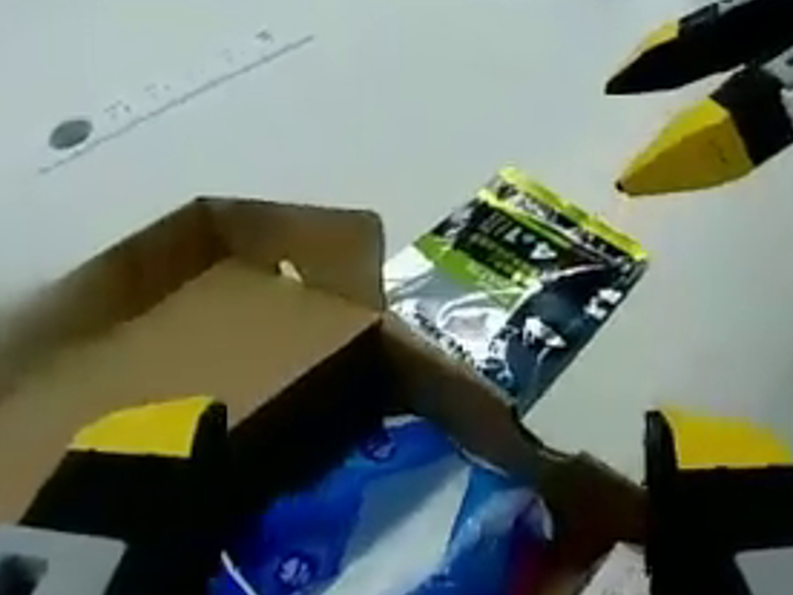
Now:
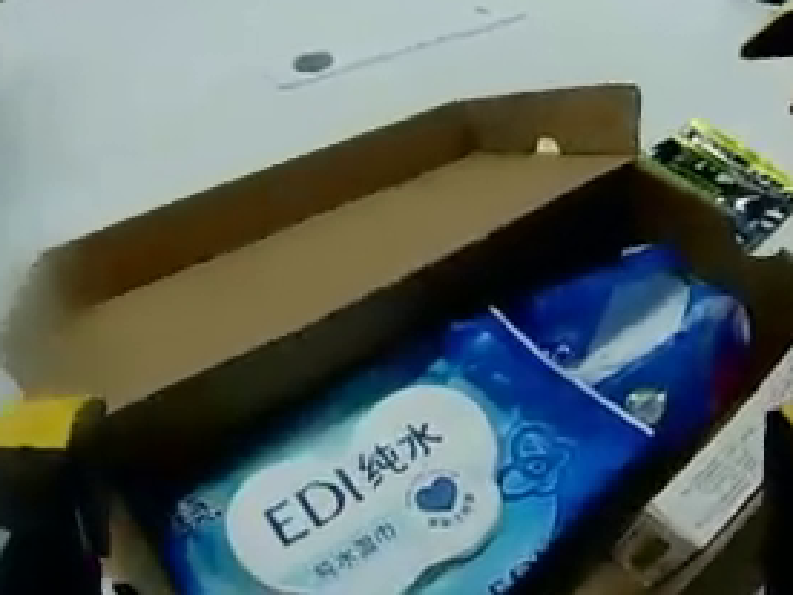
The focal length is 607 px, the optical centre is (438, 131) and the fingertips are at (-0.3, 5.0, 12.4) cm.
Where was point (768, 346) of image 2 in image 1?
[576, 547]
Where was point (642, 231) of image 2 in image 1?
[405, 398]
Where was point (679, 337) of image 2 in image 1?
[444, 572]
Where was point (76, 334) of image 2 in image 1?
out of view
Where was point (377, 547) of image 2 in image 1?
out of view
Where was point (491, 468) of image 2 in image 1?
out of view
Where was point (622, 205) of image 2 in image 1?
[376, 368]
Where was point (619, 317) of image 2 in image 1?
[370, 536]
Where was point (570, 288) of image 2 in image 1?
[309, 497]
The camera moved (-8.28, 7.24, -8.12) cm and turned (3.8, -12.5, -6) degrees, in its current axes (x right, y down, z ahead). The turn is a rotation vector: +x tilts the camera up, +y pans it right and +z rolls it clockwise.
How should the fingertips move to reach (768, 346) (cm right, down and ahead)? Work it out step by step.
Match in image 1: (576, 547)
Lens distortion: too large to triangulate
Estimated depth ≈ 25.0 cm
Right of the camera ≈ 16.0 cm
Down from the camera ≈ 10.4 cm
Offset = (right, down, depth) - fingertips = (16.0, 10.4, 25.0) - (-0.3, 5.0, 12.4) = (16.3, 5.4, 12.6) cm
Is that point where the fingertips would close? no
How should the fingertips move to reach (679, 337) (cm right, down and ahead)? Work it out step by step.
Match in image 1: (444, 572)
Lens distortion: too large to triangulate
Estimated depth ≈ 23.6 cm
Right of the camera ≈ 10.4 cm
Down from the camera ≈ 8.9 cm
Offset = (right, down, depth) - fingertips = (10.4, 8.9, 23.6) - (-0.3, 5.0, 12.4) = (10.7, 3.9, 11.2) cm
Is that point where the fingertips would close? no
